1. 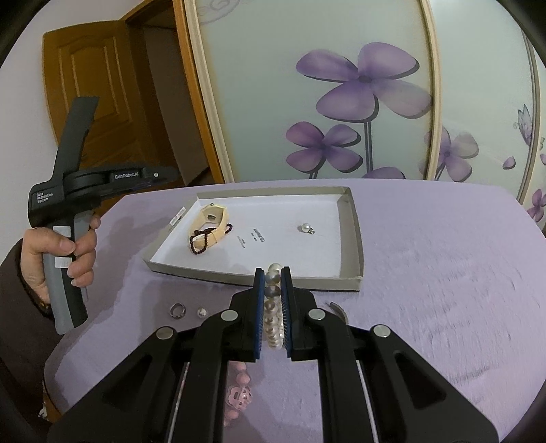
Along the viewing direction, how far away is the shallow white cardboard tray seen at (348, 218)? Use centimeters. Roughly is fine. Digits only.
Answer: 30
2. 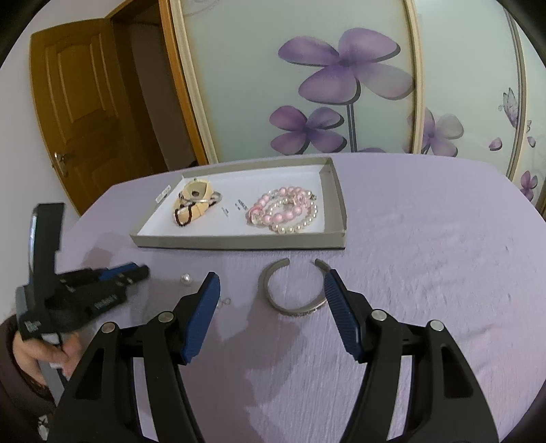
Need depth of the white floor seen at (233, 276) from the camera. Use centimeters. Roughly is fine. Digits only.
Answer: 21
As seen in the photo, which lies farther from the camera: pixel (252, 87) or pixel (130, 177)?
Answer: pixel (130, 177)
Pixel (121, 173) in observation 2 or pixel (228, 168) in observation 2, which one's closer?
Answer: pixel (228, 168) in observation 2
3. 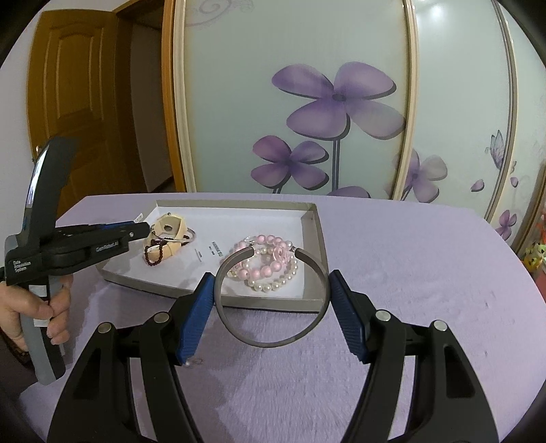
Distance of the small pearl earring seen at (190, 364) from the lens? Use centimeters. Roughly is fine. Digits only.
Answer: 15
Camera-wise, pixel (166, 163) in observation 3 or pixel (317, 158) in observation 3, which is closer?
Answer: pixel (317, 158) in observation 3
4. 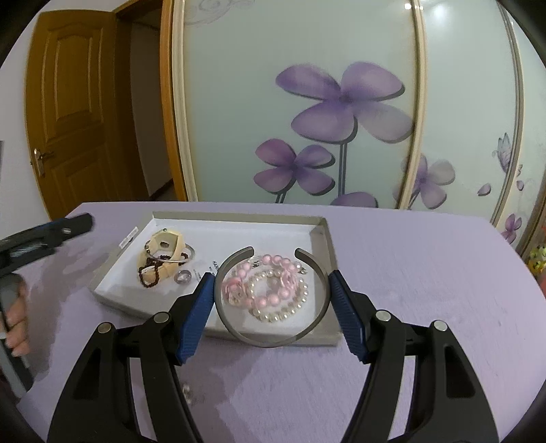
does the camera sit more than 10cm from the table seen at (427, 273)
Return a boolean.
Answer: true
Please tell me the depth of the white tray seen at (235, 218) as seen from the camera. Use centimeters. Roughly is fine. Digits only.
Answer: 32
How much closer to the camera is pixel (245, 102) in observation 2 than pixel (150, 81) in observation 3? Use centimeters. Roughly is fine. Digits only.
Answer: 93
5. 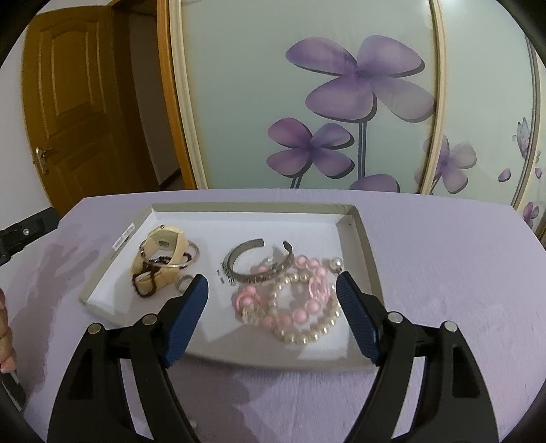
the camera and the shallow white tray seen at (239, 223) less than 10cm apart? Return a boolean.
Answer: false
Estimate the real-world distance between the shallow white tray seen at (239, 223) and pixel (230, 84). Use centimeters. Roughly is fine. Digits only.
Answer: 48
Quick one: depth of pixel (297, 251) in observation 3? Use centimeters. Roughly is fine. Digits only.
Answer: 13
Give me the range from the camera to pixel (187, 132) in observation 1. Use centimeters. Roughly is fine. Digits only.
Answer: 210
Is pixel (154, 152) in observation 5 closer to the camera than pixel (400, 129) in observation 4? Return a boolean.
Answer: false
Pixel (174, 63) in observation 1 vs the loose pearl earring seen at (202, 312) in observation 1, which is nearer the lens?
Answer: loose pearl earring seen at (202, 312) in observation 1
